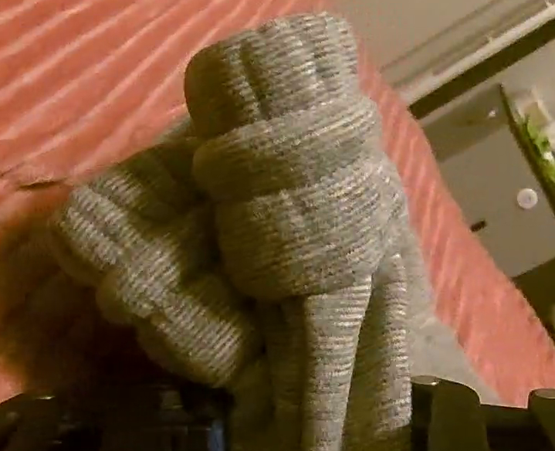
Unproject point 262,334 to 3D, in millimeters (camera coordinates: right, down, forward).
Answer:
(-3, 20, 105)

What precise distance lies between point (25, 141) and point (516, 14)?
1.71 meters

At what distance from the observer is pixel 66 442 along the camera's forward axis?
3.27 inches

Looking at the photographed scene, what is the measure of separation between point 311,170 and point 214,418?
0.155 feet

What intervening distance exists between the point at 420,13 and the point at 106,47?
5.830 ft

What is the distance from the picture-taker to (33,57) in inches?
7.49

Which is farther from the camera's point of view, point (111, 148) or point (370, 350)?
point (111, 148)

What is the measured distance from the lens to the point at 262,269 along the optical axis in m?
0.10

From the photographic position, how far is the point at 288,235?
0.313 ft

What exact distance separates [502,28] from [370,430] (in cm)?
166.5

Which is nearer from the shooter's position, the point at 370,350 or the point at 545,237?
the point at 370,350

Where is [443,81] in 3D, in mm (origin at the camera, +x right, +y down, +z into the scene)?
(475, -415, 1584)

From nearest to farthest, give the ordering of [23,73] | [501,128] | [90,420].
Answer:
[90,420], [23,73], [501,128]

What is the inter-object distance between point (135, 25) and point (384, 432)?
21.3 cm

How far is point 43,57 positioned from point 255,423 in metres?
0.16

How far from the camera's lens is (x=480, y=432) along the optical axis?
0.08 metres

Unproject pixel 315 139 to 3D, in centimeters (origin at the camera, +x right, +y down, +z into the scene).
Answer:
(0.6, -1.4, 9.3)

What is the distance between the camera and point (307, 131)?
93mm

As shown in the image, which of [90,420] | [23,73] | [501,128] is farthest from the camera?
[501,128]

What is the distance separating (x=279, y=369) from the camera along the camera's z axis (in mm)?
103

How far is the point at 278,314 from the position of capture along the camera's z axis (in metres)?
0.10

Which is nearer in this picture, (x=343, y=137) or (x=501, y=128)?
(x=343, y=137)

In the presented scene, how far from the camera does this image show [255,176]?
0.312ft
